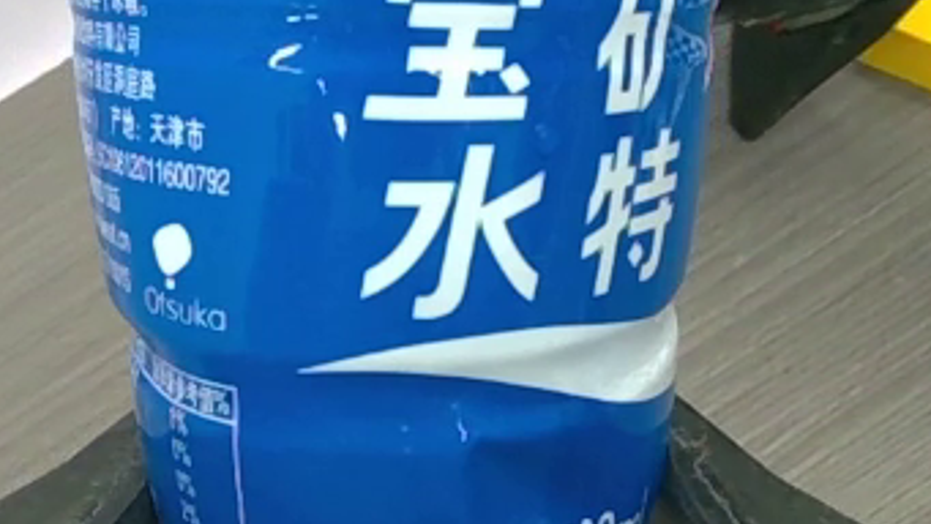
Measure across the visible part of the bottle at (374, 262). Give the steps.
Physical span ≈ 4.7 cm
Endpoints: (105, 262), (683, 262)
Span in pixels = 683 - 105 = 578 px
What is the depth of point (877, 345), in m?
0.370
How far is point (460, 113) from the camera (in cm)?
8.2
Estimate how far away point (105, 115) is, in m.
0.091
